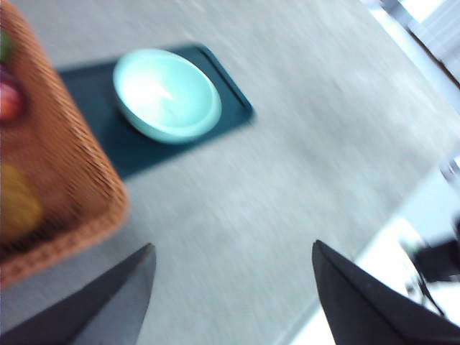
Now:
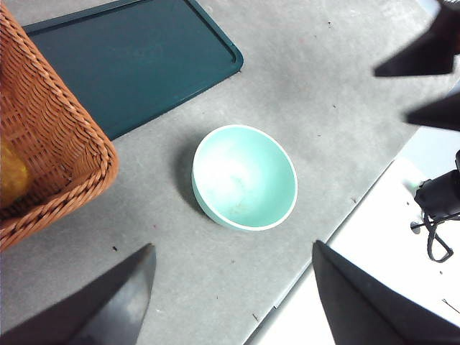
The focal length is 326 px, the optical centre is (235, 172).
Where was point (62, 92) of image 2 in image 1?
[84, 135]
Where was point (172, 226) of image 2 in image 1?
[170, 272]
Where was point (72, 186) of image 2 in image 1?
[80, 225]
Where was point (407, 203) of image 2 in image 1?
[405, 267]
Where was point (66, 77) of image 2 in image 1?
[87, 119]
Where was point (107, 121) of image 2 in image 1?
[120, 162]
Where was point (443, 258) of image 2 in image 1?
hidden
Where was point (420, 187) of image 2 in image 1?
[419, 250]
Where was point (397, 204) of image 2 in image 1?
[396, 266]
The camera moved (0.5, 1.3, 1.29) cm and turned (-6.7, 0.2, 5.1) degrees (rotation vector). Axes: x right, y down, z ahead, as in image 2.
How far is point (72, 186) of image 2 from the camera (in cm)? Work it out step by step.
In image 1: (80, 225)
Lens distortion: small
With the camera's turn undone = (80, 225) rotated by (6.7, -0.2, -5.1) degrees = (84, 200)
Shift in y = 200 - 186 = 14 px
Pixels from centre = 200 - 172 = 28 px
Depth = (focal length · move down - pixels from centre · move ahead) / shift = (326 · 1.3 - 28 · 1.29) / 14 = (423.8 - 36.12) / 14 = 387.68 / 14 = 27.7 cm
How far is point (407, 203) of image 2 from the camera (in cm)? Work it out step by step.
In image 1: (405, 267)
Lens distortion: small
With the camera's turn undone = (405, 267) rotated by (6.7, -0.2, -5.1) degrees = (405, 212)
Shift in y = 212 - 203 = 9 px, too small to triangulate
Depth ≈ 49.9 cm
